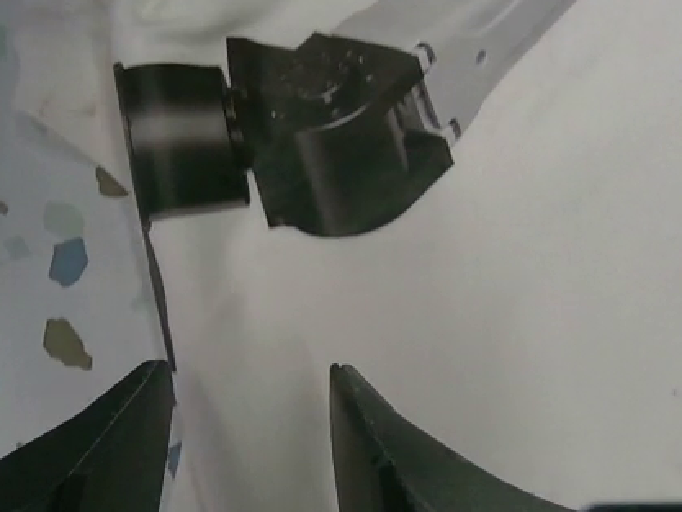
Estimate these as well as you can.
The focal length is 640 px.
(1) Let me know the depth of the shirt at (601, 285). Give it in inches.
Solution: 7.1 inches
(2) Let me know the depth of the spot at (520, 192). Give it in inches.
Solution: 7.0 inches
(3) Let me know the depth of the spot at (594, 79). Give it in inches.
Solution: 6.9 inches
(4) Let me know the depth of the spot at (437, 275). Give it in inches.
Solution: 7.0 inches
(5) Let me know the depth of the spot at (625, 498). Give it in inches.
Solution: 7.2 inches
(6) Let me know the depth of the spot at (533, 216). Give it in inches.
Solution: 7.0 inches
